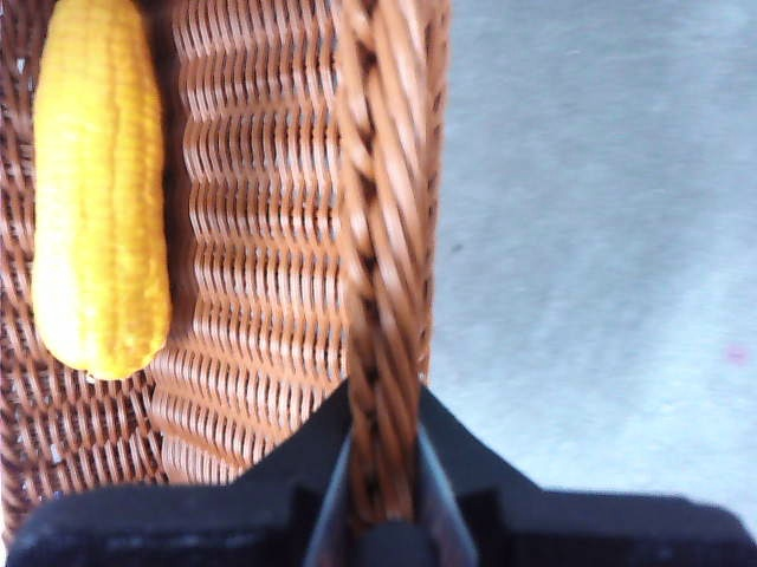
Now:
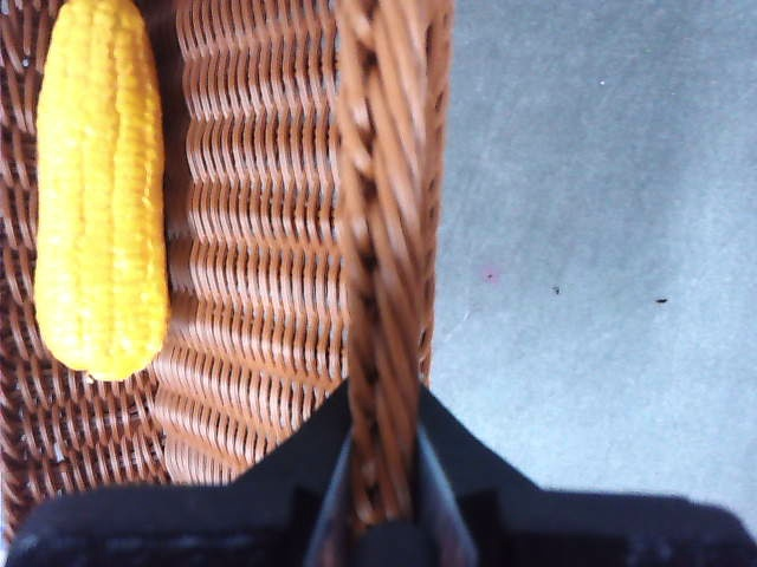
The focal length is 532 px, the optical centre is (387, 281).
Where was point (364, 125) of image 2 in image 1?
moved
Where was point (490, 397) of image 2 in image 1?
[700, 482]
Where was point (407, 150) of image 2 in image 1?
moved
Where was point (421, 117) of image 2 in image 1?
moved
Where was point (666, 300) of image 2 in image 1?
out of view
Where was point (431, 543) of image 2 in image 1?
on the gripper
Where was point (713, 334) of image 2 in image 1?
out of view
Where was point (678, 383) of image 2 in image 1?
out of view
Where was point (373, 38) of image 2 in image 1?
moved
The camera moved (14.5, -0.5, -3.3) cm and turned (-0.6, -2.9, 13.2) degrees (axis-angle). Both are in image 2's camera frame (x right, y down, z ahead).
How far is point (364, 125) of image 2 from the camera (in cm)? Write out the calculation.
Same point in image 1: it moved, so can't triangulate
Estimated depth: about 9.2 cm
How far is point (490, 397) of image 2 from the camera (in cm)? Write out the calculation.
Same point in image 1: (700, 482)
Lens distortion: small
Without the rotation = (700, 482) rotated by (0.6, 2.9, -13.2) degrees = (775, 400)
Disparity in x = 775 - 490 = 285 px
Pixels from centre = 775 - 387 = 388 px
Depth = (focal length * move right - pixels from centre * move ahead) / disparity = (532 * 14.5 - 388 * (-3.3)) / 285 = (7714 - (-1280.4)) / 285 = 8994.4 / 285 = 31.6 cm
